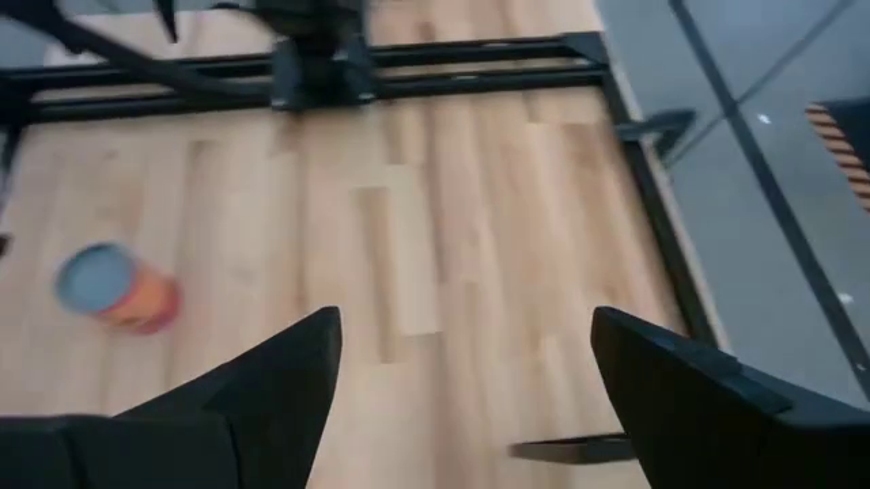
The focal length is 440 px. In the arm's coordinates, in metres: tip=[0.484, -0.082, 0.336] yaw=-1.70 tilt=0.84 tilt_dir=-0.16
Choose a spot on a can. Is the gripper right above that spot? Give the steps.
Can: pixel (117, 288)
Where the gripper would land: (431, 433)
Offset right in the image ≈ -0.269 m
Offset up in the image ≈ 0.104 m
Image right, in the arm's axes = (cos(yaw), sin(yaw)) = (cos(-1.70), sin(-1.70)) = (-0.129, -0.992)
Image up, in the arm's axes = (-sin(yaw), cos(yaw)) = (0.992, -0.129)
Move = offset right * image right + offset up * image up = -0.269 * (-0.129, -0.992) + 0.104 * (0.992, -0.129) = (0.138, 0.253) m
Goal = tip + move = (0.484, -0.082) + (0.138, 0.253) = (0.622, 0.171) m
Distance to move = sqrt(0.138^2 + 0.253^2) = 0.288 m
Lined up (within 0.02 m)? 0.288 >= 0.02, so no
